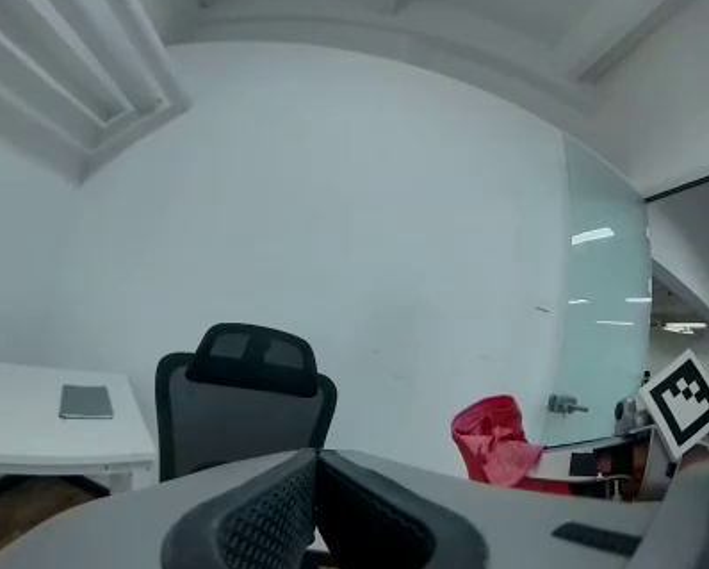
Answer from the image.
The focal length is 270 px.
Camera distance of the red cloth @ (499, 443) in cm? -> 19.2 cm.
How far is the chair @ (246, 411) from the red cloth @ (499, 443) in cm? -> 65.7 cm.
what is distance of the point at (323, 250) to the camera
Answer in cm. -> 105.0 cm.
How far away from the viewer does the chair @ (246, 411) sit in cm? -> 64.8 cm.
